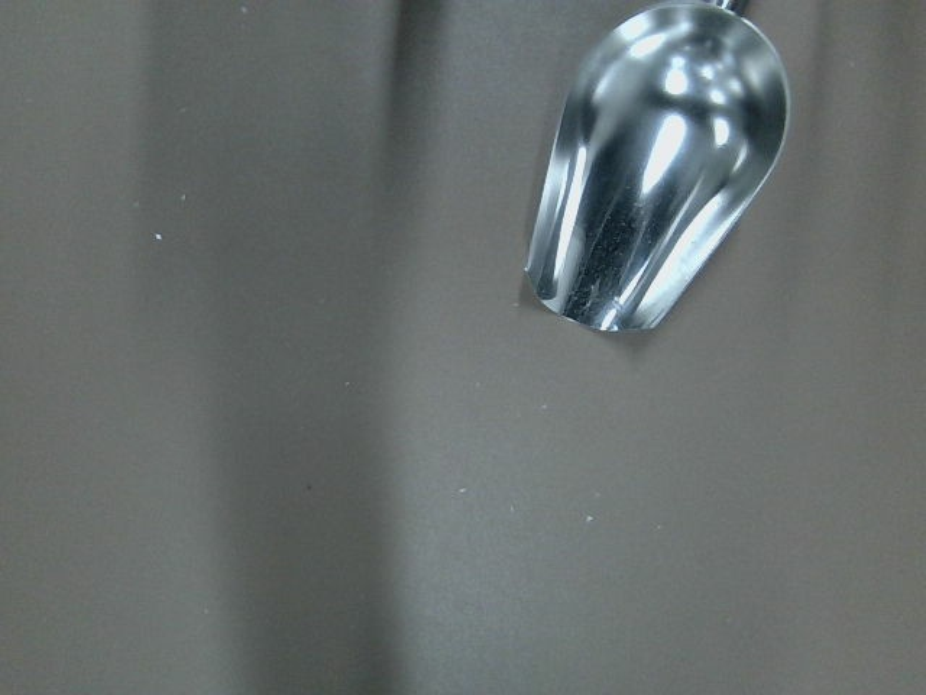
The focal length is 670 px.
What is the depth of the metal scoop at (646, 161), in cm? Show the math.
Actual size ≈ 9.8 cm
Edges: (563, 108), (737, 219)
Apparent size = √((737 − 563)² + (219 − 108)²) = 206 px
Distance from the camera = focal length × actual size / apparent size = 670 × 9.8 / 206 = 31.9 cm
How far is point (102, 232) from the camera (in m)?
0.34
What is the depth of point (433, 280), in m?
0.34
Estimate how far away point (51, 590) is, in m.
0.35
